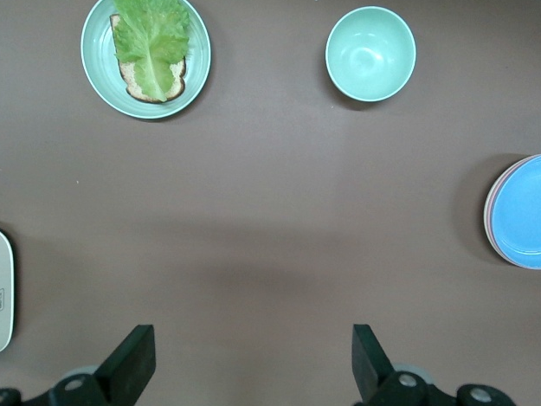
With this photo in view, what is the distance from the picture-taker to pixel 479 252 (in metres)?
0.579

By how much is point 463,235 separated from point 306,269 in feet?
0.917

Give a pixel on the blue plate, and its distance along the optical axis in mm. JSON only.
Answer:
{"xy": [524, 211], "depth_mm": 556}

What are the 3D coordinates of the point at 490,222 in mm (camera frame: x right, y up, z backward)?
(363, -33, -544)

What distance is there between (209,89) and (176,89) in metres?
0.053

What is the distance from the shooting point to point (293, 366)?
604mm

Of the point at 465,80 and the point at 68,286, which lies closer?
the point at 465,80

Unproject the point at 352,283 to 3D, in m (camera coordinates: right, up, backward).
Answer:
(0.144, -0.141, -0.584)

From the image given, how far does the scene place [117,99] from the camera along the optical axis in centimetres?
53.8

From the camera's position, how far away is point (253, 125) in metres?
0.553

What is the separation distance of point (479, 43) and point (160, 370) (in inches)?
30.89

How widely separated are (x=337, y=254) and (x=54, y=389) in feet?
1.673

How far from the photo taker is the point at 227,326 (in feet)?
1.955

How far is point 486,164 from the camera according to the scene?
22.05 inches

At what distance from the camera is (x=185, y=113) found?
1.809 ft

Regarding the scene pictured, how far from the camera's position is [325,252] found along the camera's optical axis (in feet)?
1.894
